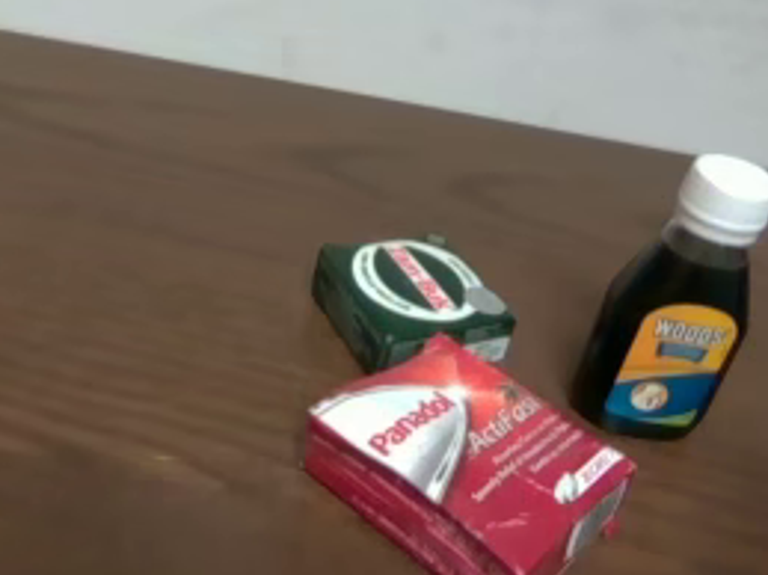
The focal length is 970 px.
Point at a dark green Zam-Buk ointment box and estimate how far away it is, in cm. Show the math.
Location: (404, 294)
Opposite edges: (325, 309), (500, 299)
Apparent size = √((500 − 325)² + (309 − 299)²) = 175 px
Real size ≈ 7.2 cm
Depth = focal length × real size / apparent size = 970 × 7.2 / 175 = 39.9 cm
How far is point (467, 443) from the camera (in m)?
0.307
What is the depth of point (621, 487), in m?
0.310
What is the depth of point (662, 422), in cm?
36.7
